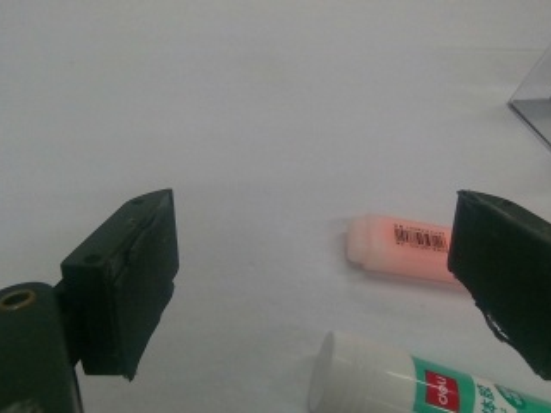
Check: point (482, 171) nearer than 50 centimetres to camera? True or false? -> true
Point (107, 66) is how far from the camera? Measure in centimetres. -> 22.3 centimetres
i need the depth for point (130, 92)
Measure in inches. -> 8.3 inches
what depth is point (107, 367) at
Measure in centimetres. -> 6.7 centimetres
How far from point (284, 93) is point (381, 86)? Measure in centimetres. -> 7.1 centimetres
